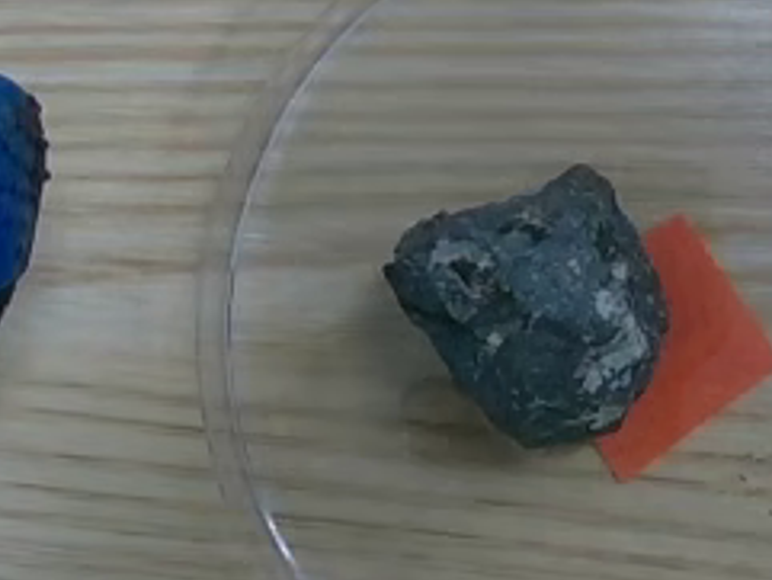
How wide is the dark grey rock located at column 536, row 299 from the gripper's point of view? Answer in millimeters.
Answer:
22 millimeters
